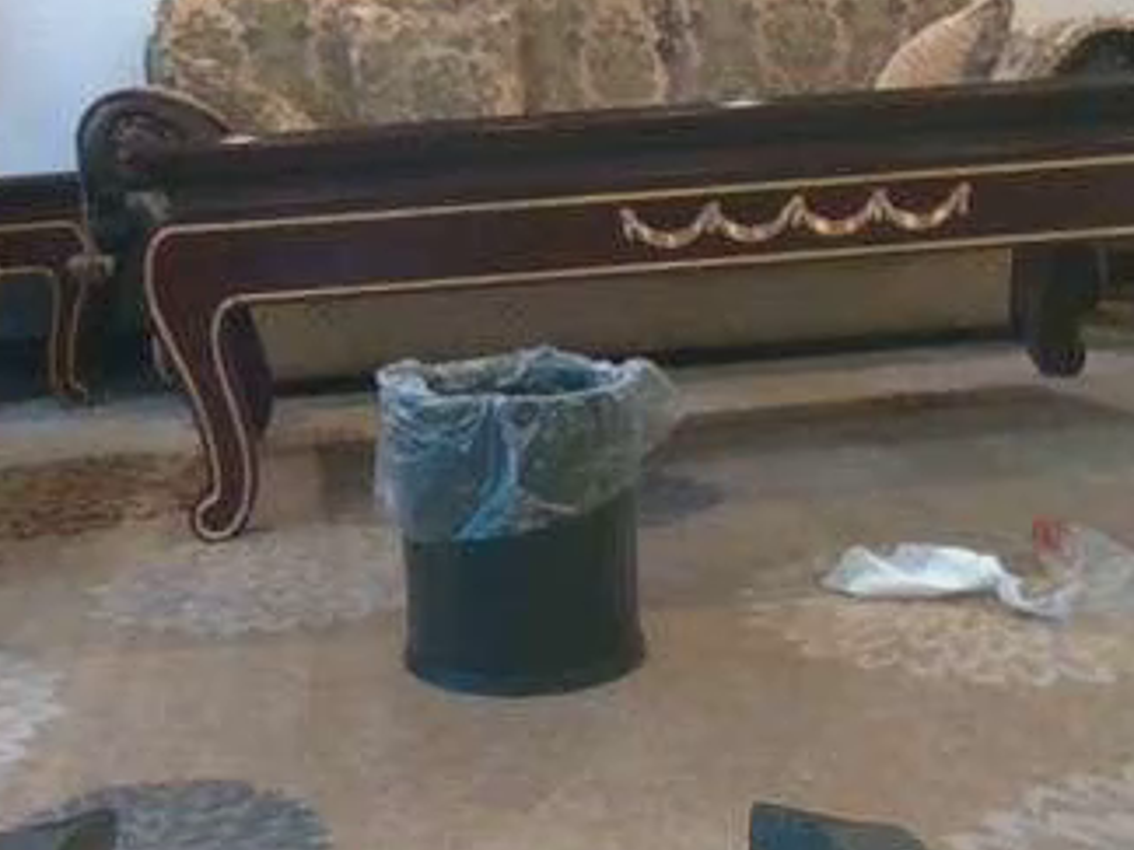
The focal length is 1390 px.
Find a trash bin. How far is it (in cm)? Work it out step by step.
Location: (512, 456)
Opposite edges: (400, 521), (635, 521)
Apparent span = 635 - 400 = 235 px
Physical span: about 20.7 cm
Depth = focal length * physical span / apparent span = 1390 * 20.7 / 235 = 122.4 cm
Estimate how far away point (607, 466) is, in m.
1.188
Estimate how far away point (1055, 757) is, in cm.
101.8
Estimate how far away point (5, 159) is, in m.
3.695
